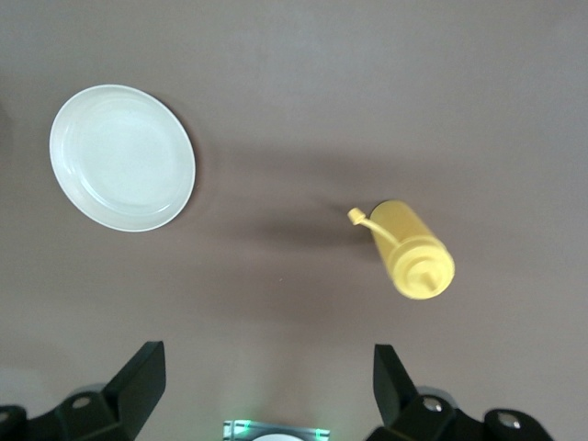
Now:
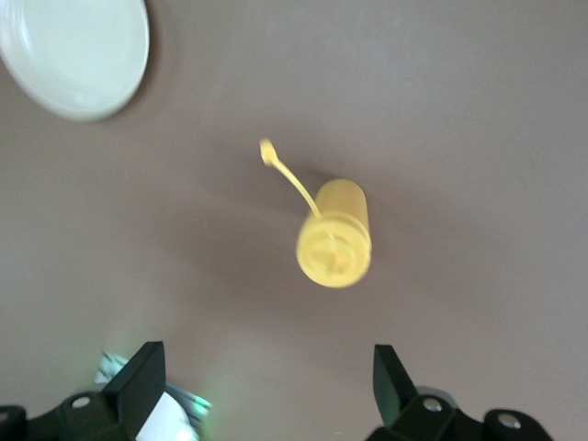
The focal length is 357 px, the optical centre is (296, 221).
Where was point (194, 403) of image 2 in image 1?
[315, 436]
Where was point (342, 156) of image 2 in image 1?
[380, 183]
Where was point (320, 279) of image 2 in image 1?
[420, 295]
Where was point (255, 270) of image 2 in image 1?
[336, 302]
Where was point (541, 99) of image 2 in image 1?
[529, 80]
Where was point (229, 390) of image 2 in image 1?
[344, 413]
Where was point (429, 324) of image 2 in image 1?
[500, 293]
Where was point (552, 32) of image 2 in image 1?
[518, 28]
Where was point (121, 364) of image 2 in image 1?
[242, 425]
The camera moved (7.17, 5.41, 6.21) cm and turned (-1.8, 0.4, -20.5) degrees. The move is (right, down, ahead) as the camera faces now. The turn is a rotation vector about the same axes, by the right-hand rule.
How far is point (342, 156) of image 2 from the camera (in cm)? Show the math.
Match in image 1: (380, 183)
Lens distortion: small
Without the rotation = (380, 183) rotated by (1.8, -0.4, 20.5) degrees = (388, 203)
Parallax in y = 203 - 156 = 47 px
Pixels from centre = 203 - 221 = -18 px
Depth = (focal length * move down - pixels from centre * move ahead) / parallax = (357 * 5.41 - (-18) * 6.21) / 47 = (1931.37 - (-111.78)) / 47 = 2043.15 / 47 = 43.5 cm
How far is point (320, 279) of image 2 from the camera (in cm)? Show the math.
Match in image 1: (420, 295)
Lens distortion: small
Without the rotation = (420, 295) rotated by (1.8, -0.4, 20.5) degrees = (385, 321)
Parallax in x = 385 - 320 = 65 px
Pixels from centre = 385 - 296 = 89 px
Depth = (focal length * move right - pixels from centre * move ahead) / parallax = (357 * 7.17 - 89 * 6.21) / 65 = (2559.69 - 552.69) / 65 = 2007 / 65 = 30.9 cm
